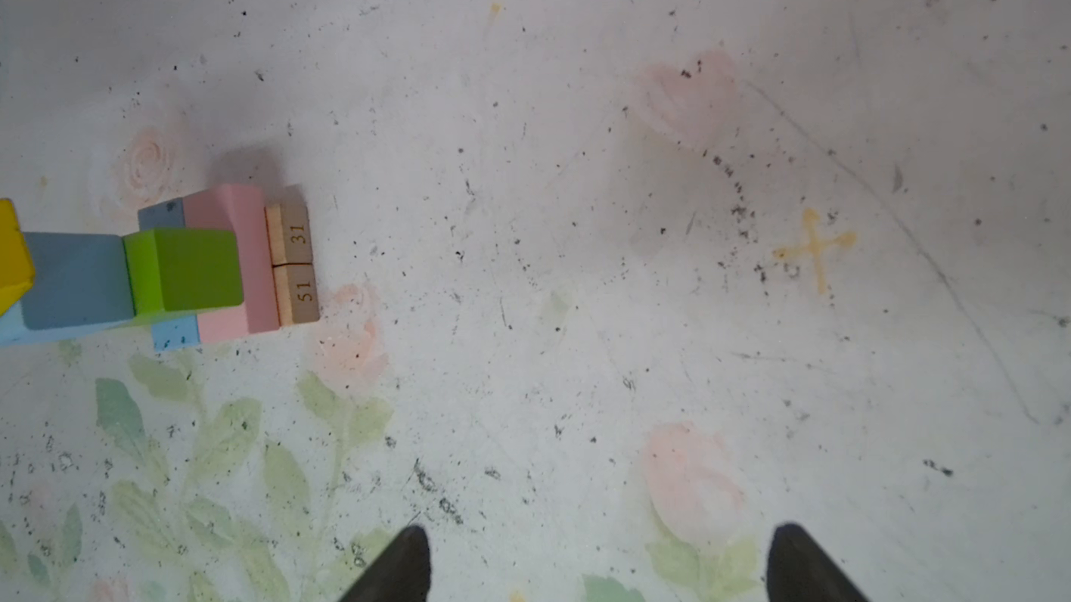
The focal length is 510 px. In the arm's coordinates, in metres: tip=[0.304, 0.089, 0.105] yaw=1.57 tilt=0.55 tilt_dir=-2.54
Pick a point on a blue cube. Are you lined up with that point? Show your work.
Blue cube: pixel (77, 278)
Going straight down, the gripper lands at: (681, 407)
Error right in the picture ≈ -0.190 m
Error up in the picture ≈ 0.046 m
Picture right, in the arm's axes = (cos(yaw), sin(yaw)) = (cos(1.57), sin(1.57)) = (0.001, 1.000)
Picture up, in the arm's axes = (-sin(yaw), cos(yaw)) = (-1.000, 0.001)
Move = error right × picture right + error up × picture up = -0.190 × (0.001, 1.000) + 0.046 × (-1.000, 0.001) = (-0.046, -0.190) m
New position = tip + move = (0.304, 0.089) + (-0.046, -0.190) = (0.258, -0.101) m
Length of the move = √((-0.046)² + (-0.190)²) = 0.195 m
Lined up (within 0.02 m)? 0.195 ≥ 0.02, so no
